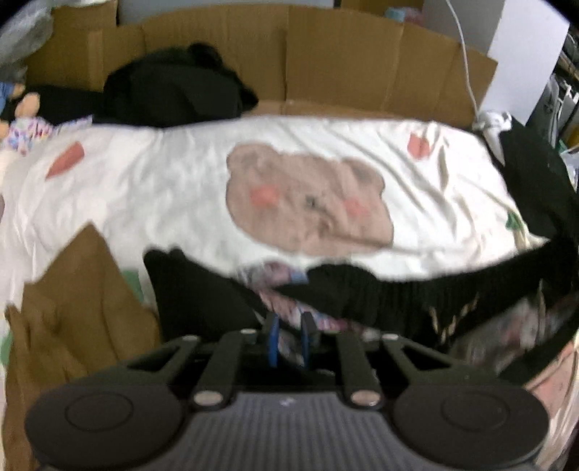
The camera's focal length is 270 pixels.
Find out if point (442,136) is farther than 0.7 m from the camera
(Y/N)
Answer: N
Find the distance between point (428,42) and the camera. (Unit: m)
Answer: 0.339 m
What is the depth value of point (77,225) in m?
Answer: 0.264 m
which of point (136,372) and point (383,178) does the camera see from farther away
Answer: point (383,178)
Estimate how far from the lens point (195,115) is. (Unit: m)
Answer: 0.380 m
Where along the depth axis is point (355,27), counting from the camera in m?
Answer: 0.346 m
